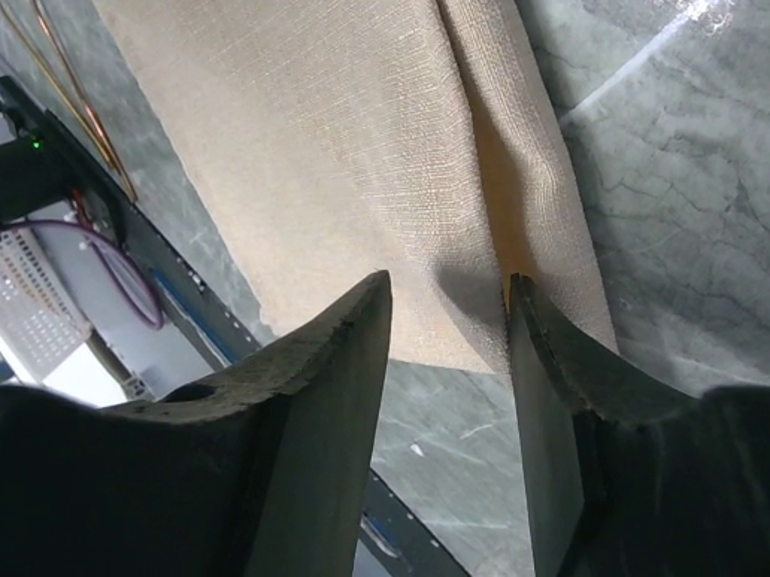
Work out how far the gripper fingertips are from the cloth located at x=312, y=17. Answer in metres. Roughly is fine.
Approximately 0.09 meters
